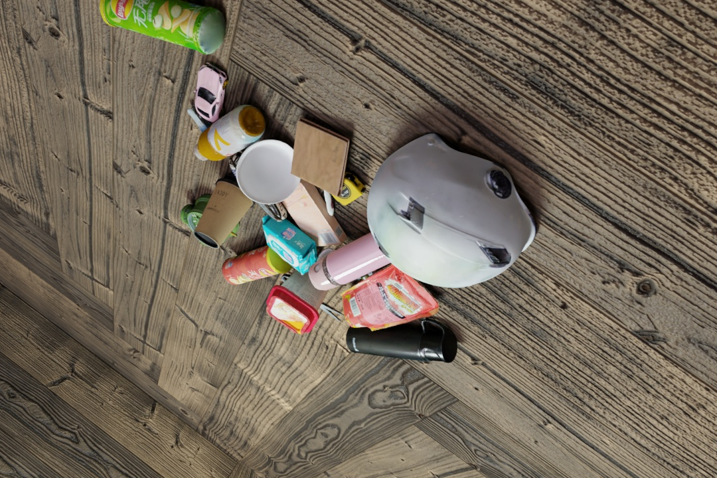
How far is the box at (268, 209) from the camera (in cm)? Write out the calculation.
Opposite edges: (231, 156), (282, 220)
Physical size across the view: about 15.8 cm
Size in the image = sqrt((282 - 231)^2 + (220 - 156)^2) = 82 px
Focal length: about 610 px
Distance = focal length * physical size / size in the image = 610 * 15.8 / 82 = 117.5 cm
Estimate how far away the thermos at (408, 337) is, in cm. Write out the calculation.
Opposite edges: (345, 334), (457, 342)
Physical size across the view: about 23.7 cm
Size in the image = sqrt((457 - 345)^2 + (342 - 334)^2) = 112 px
Distance = focal length * physical size / size in the image = 610 * 23.7 / 112 = 129.1 cm
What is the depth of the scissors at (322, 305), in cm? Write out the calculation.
Opposite edges: (281, 277), (342, 318)
Physical size across the view: about 17.2 cm
Size in the image = sqrt((342 - 281)^2 + (318 - 277)^2) = 73 px
Distance = focal length * physical size / size in the image = 610 * 17.2 / 73 = 143.7 cm
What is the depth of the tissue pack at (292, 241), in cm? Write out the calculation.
Opposite edges: (261, 218), (316, 261)
Physical size across the view: about 14.1 cm
Size in the image = sqrt((316 - 261)^2 + (261 - 218)^2) = 70 px
Distance = focal length * physical size / size in the image = 610 * 14.1 / 70 = 122.9 cm
